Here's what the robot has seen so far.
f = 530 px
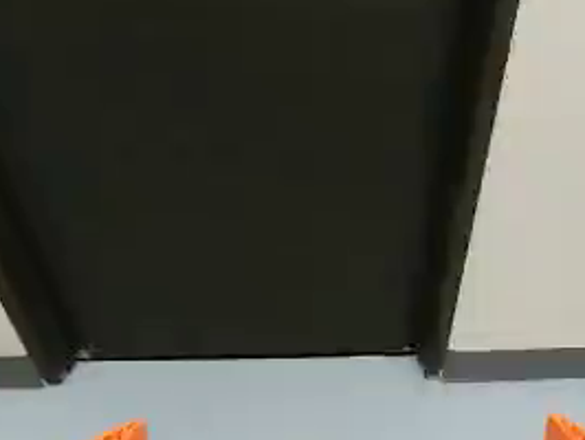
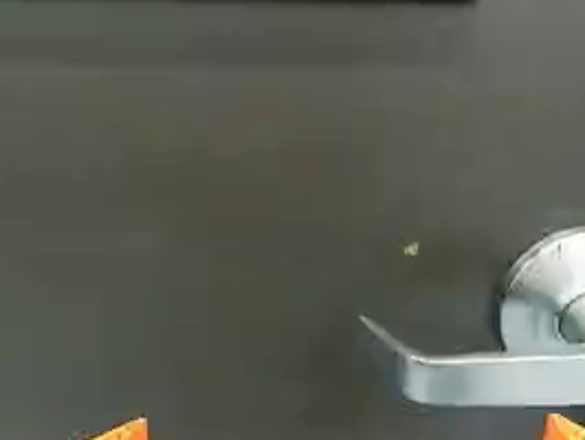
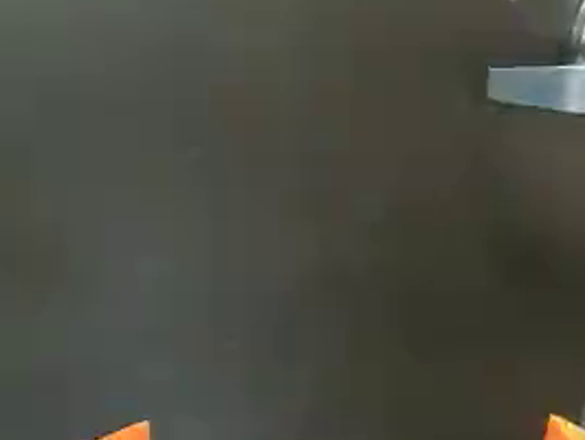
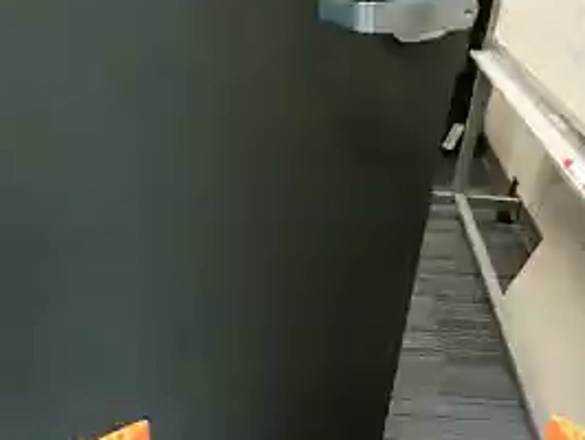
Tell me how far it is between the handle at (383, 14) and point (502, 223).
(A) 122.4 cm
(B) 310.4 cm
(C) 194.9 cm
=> C
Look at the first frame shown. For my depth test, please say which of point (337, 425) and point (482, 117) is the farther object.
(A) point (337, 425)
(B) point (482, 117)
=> A
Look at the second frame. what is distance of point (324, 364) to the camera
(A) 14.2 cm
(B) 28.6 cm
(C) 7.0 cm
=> B
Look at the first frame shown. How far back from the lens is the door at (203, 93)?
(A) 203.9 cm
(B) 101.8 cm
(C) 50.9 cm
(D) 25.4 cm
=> B
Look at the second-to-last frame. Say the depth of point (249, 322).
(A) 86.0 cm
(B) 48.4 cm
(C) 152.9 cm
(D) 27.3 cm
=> D
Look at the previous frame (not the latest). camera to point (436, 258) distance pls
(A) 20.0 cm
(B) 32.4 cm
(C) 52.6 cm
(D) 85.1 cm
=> B
